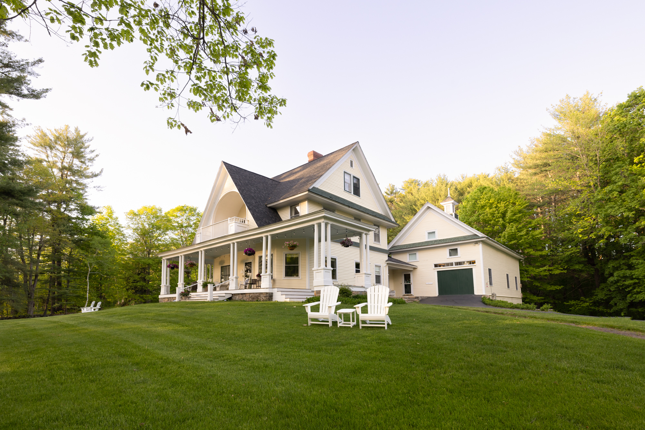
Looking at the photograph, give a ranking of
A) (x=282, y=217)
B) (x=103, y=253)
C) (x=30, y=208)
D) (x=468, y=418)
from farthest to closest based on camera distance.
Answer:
1. (x=103, y=253)
2. (x=282, y=217)
3. (x=30, y=208)
4. (x=468, y=418)

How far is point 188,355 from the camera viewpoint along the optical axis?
532 centimetres

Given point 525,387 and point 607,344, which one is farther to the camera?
point 607,344

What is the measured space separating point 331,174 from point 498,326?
1331 cm

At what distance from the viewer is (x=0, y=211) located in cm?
1302

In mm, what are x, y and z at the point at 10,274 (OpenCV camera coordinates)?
(-19714, 3776, 21172)

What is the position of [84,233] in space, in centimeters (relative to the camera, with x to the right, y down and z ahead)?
(-2068, 158, 2912)

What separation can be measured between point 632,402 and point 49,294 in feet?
117

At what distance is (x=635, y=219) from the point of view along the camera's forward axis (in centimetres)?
2109

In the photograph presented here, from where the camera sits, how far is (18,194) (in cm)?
1187

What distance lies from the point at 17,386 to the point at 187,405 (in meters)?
2.46

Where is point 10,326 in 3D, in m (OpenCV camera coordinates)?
(-10.64, 3.79, 11.45)

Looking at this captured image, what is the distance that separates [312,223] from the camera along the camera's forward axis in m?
14.6

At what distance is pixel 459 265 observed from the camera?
878 inches

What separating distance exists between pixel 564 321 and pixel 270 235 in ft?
38.0

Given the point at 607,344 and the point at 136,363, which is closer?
the point at 136,363

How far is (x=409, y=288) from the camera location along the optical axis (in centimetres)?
2480

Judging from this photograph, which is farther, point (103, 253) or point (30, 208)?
point (103, 253)

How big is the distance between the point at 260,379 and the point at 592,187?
27166 mm

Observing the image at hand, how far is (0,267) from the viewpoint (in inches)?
781

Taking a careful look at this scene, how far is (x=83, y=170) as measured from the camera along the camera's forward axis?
96.4ft

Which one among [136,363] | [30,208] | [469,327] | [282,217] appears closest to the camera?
[136,363]

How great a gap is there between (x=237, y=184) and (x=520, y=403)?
17.8 metres
